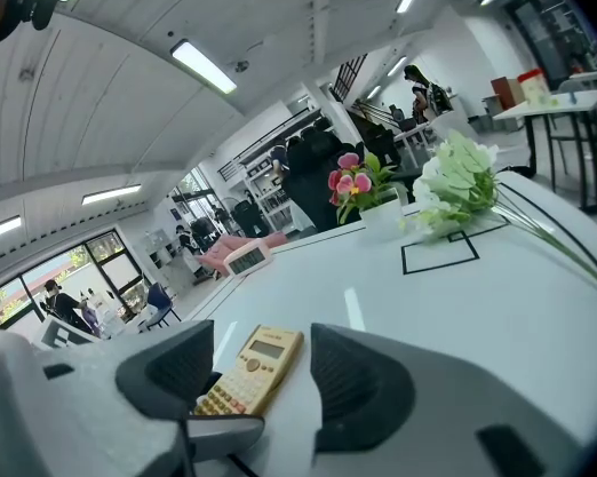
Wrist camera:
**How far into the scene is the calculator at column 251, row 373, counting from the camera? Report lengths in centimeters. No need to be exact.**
16 centimeters

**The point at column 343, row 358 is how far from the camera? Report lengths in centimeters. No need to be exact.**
7 centimeters

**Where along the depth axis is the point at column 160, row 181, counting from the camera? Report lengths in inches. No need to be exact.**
124 inches

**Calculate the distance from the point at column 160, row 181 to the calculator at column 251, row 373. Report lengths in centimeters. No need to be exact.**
461 centimeters

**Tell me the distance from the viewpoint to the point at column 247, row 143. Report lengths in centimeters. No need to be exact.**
378 centimeters

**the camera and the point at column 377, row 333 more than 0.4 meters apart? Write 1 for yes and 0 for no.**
0

